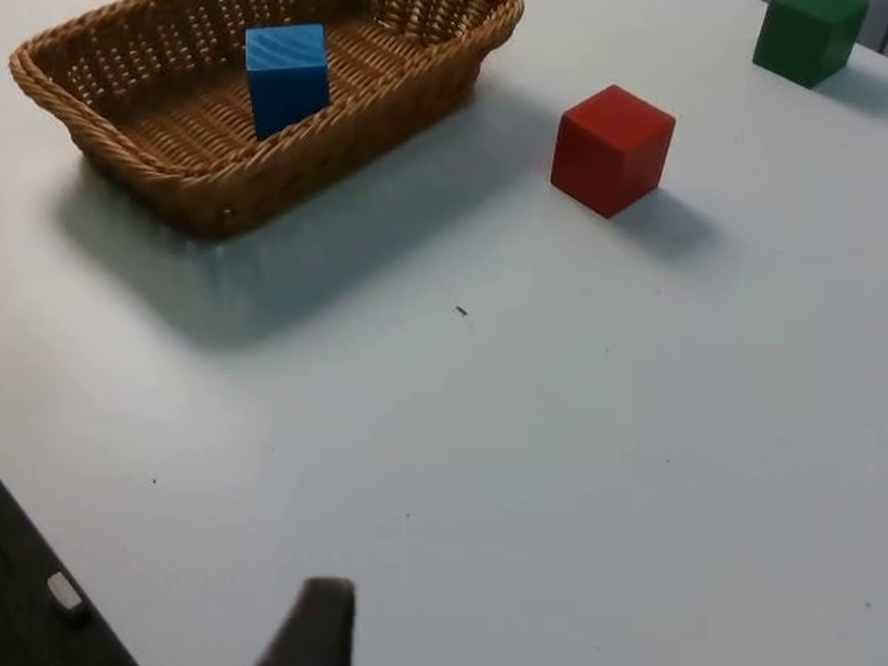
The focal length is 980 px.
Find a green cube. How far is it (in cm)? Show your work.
Location: (814, 21)
Edge pixels: (767, 14), (851, 49)
Size in the image = √((851 - 767)² + (49 - 14)²) = 91 px
Real size ≈ 6.6 cm
Distance from the camera = focal length · real size / size in the image = 980 · 6.6 / 91 = 71.1 cm
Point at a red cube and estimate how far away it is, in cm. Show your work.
Location: (615, 138)
Edge pixels: (561, 123), (659, 178)
Size in the image = √((659 - 561)² + (178 - 123)²) = 112 px
Real size ≈ 7.2 cm
Distance from the camera = focal length · real size / size in the image = 980 · 7.2 / 112 = 63.0 cm
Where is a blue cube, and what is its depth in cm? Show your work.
Location: (286, 58)
Edge pixels: (250, 84), (328, 75)
Size in the image = √((328 - 250)² + (84 - 75)²) = 79 px
Real size ≈ 4.8 cm
Distance from the camera = focal length · real size / size in the image = 980 · 4.8 / 79 = 59.5 cm
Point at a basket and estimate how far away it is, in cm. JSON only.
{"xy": [143, 74], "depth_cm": 66.9}
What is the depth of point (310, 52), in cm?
61.0
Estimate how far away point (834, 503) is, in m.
0.461
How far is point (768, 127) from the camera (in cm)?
66.9
